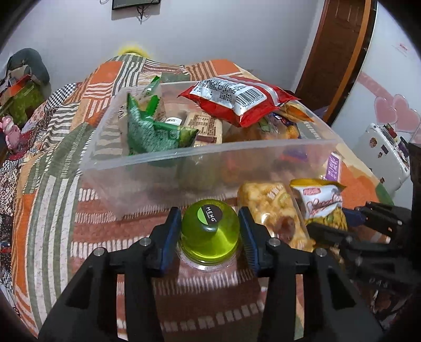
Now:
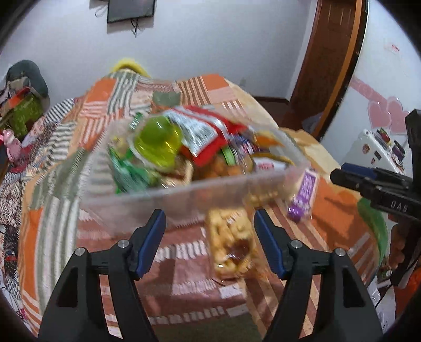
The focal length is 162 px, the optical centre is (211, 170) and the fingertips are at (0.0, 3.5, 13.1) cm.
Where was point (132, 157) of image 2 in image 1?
[154, 113]
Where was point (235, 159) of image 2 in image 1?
[269, 128]
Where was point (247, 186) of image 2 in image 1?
[283, 157]
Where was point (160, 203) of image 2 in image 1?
[185, 172]
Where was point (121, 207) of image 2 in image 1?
[134, 178]
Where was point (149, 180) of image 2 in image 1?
[179, 135]
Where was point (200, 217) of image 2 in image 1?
[227, 194]
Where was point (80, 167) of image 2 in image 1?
[82, 143]
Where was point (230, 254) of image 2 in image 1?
[275, 232]
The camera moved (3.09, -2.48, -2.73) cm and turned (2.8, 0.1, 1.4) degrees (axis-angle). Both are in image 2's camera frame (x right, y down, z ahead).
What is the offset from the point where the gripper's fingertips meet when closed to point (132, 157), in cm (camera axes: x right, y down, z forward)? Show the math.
In image 1: (154, 113)
Lens distortion: too large to triangulate
Depth by eye ≈ 14.6 cm
Right of the camera ≈ -7.7 cm
Down from the camera ≈ -1.3 cm
From the fingertips = (right, down, depth) - fingertips = (-7.7, -1.3, 14.6) - (0.0, 3.5, 13.1) = (-7.7, -4.8, 1.5) cm
Between the fingers? no
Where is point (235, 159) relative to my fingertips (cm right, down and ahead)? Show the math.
In image 1: (269, 128)
Lens distortion: too large to triangulate
Depth by eye ≈ 18.3 cm
Right of the camera = (x - centre x) × depth / focal length = (235 - 211) × 18.3 / 162 = 2.7 cm
Down from the camera = (y - centre y) × depth / focal length = (159 - 170) × 18.3 / 162 = -1.2 cm
From the fingertips = (right, down, depth) - fingertips = (2.7, -1.2, 18.3) - (0.0, 3.5, 13.1) = (2.7, -4.7, 5.2) cm
Between the fingers? no
